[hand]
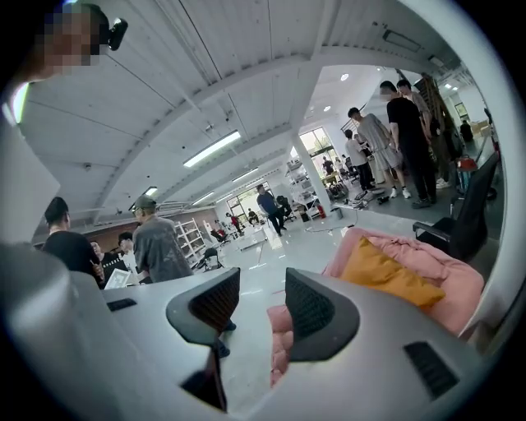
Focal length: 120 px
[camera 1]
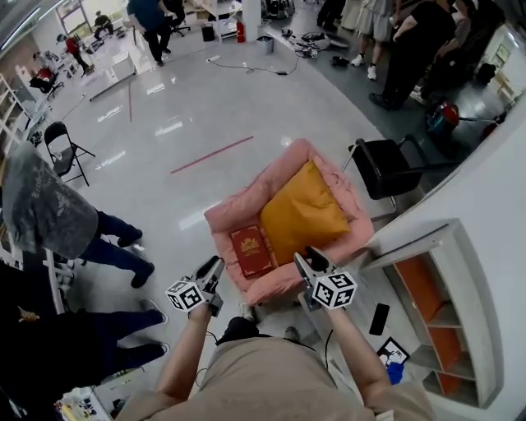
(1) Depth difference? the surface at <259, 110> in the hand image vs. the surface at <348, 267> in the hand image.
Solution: About 1.68 metres further away.
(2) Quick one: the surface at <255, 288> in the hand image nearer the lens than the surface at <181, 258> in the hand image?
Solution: nope
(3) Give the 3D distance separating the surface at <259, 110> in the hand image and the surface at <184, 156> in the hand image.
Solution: 1.90 metres
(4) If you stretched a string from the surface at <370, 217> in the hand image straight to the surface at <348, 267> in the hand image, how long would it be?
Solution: My estimate is 2.05 metres.
